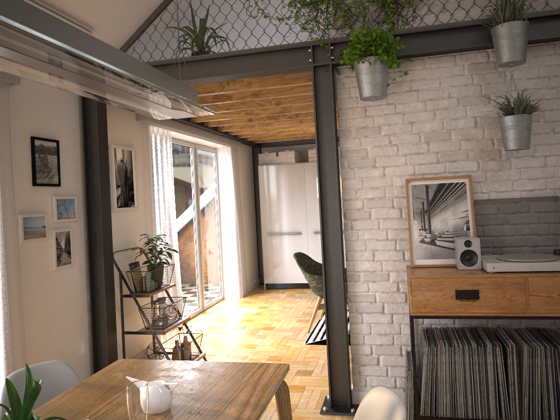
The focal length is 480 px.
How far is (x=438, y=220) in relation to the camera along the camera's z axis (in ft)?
10.3

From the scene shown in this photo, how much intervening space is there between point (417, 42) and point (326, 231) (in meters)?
1.40

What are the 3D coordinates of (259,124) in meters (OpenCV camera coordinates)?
(-0.27, -0.83, 6.26)

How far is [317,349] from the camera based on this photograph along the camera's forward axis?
181 inches

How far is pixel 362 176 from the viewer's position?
3337 mm

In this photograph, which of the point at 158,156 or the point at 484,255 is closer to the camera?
the point at 484,255

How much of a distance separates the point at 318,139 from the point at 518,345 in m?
1.77

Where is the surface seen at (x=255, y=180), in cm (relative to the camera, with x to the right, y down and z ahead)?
(-43, -15, 836)

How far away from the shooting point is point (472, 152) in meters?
3.17

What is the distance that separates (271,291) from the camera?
7612 millimetres

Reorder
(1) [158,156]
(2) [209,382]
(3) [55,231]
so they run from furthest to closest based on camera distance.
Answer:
(1) [158,156], (3) [55,231], (2) [209,382]

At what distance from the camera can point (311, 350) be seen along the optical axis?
458cm

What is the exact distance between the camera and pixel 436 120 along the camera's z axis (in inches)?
127

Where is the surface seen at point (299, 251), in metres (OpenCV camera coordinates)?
(0.31, 0.98, 7.67)

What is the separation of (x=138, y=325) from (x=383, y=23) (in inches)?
131

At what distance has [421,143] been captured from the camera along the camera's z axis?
3249mm

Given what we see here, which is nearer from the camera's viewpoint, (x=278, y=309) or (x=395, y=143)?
(x=395, y=143)

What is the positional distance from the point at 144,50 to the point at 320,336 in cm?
326

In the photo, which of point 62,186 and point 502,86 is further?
point 62,186

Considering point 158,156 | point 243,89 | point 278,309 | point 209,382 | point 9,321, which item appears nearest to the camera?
point 209,382

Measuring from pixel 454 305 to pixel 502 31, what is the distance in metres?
1.65

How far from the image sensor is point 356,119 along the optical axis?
3350 mm

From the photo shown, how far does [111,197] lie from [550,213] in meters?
3.32
